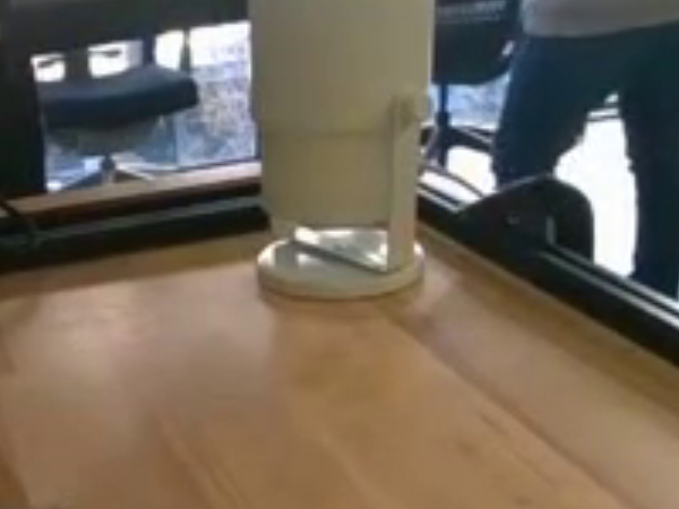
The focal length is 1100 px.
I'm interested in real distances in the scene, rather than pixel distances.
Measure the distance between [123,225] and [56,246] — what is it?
0.052 metres

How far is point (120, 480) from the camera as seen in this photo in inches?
18.52

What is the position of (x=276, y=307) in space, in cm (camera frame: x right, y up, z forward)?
(-3.9, -3.2, 65.8)

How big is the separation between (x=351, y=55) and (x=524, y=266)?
0.169m

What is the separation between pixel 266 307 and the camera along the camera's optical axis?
65.8 cm

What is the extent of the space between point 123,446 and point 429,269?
273 millimetres

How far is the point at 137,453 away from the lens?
0.494 metres

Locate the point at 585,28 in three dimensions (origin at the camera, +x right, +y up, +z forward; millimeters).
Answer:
(404, 379, 2050)

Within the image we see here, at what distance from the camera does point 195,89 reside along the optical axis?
118.61 inches

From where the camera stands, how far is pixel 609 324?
0.625m

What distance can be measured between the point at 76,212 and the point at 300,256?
202 millimetres

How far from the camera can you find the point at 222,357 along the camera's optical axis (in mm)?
591

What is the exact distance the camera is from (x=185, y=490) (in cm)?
46.2

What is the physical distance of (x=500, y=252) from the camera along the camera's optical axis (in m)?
0.717

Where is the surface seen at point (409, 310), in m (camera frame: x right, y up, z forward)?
(0.037, -0.033, 0.648)

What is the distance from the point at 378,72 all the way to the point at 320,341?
15.1 centimetres

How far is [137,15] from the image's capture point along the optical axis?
1.127m
